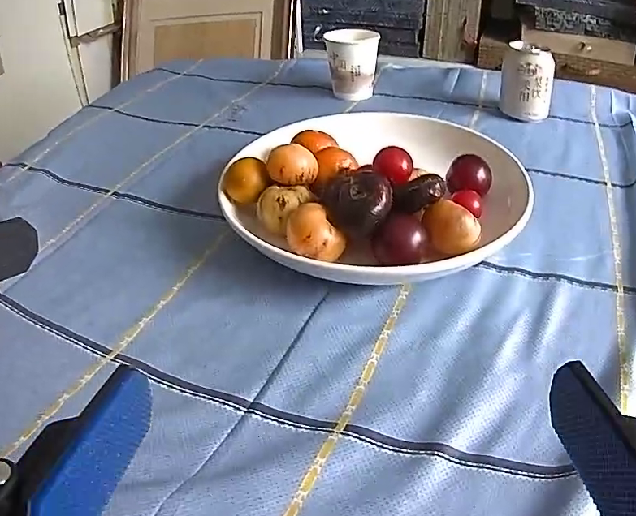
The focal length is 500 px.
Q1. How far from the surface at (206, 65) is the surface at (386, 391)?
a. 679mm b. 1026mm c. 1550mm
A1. a.

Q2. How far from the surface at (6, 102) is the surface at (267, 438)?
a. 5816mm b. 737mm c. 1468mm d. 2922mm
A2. c.

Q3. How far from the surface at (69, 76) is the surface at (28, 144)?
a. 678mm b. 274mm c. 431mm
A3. b.

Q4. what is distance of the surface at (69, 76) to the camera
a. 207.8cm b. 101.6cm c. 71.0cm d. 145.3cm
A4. d.

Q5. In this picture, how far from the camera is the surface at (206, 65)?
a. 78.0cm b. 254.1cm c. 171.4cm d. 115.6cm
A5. a.

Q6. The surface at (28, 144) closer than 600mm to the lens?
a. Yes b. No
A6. b.

